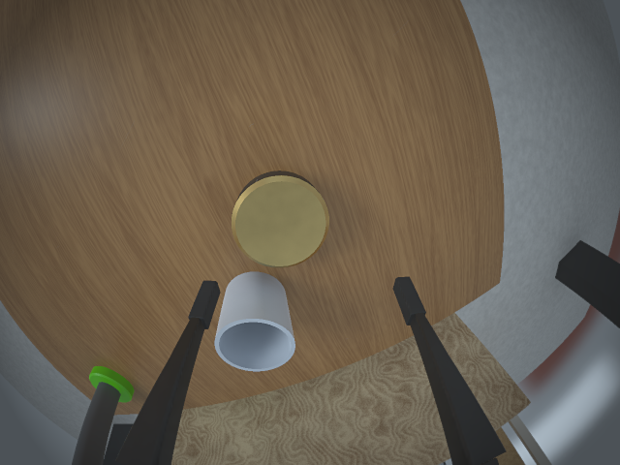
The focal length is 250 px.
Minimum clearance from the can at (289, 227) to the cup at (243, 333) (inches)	1.0 in
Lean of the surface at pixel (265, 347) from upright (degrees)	1 deg
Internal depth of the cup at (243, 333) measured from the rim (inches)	2.9 in
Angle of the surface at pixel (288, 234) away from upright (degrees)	90 deg
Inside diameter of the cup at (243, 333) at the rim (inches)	2.6 in
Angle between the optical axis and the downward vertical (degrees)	25 deg
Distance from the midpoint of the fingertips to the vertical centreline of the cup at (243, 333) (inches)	3.9 in
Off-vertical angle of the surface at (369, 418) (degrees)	0 deg
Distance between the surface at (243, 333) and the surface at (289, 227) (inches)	5.3 in
